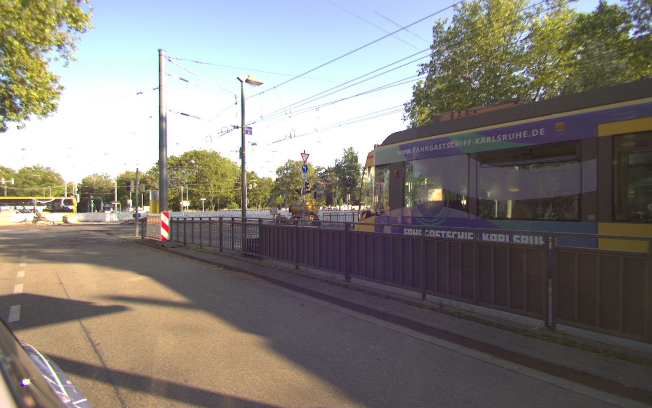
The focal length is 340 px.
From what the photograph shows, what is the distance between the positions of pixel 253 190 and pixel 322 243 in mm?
74102

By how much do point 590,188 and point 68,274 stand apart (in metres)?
10.1

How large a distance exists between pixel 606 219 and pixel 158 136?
49.9 feet

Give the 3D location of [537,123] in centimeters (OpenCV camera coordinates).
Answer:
(365, -130, 572)

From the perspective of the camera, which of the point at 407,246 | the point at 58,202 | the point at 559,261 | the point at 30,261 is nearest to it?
the point at 559,261

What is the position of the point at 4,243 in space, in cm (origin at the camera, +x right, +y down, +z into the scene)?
(-1428, 180, 1530)

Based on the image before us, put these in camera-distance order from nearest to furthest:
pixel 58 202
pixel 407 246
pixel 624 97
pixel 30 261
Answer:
1. pixel 407 246
2. pixel 624 97
3. pixel 30 261
4. pixel 58 202

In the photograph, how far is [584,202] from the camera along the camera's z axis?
524 centimetres

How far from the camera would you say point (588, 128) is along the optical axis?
5.18 metres

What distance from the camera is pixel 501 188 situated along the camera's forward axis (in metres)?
6.18

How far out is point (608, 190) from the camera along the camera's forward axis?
196 inches

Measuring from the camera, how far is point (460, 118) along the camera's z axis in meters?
7.05

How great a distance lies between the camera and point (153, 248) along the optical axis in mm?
12020

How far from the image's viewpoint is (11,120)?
16.7 m

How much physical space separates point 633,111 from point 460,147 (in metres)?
2.55

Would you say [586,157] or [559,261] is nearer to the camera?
[559,261]

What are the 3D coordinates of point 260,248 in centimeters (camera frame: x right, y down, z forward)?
(-136, 100, 766)

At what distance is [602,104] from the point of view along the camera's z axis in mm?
5098

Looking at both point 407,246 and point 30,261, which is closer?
point 407,246

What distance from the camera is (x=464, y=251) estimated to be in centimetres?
399

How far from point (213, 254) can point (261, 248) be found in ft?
7.91

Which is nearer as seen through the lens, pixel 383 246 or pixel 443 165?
pixel 383 246

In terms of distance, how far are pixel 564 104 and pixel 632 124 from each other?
1056 mm
